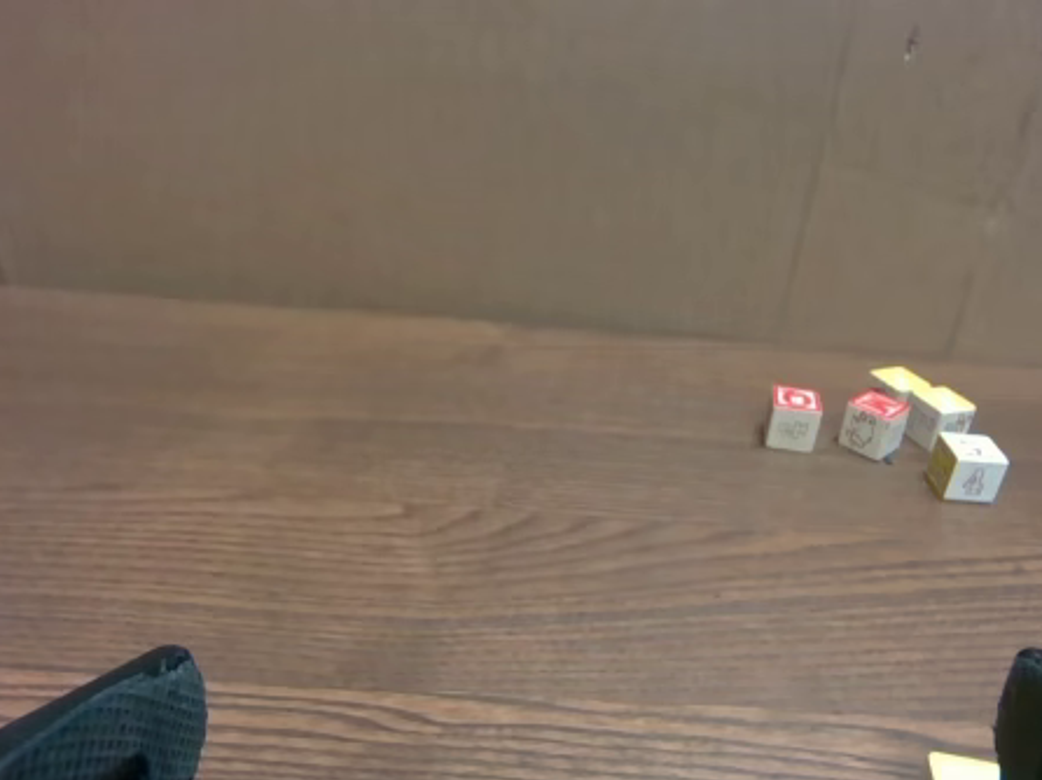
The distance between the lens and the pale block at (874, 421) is 0.47 m.
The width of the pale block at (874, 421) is 0.03 m.
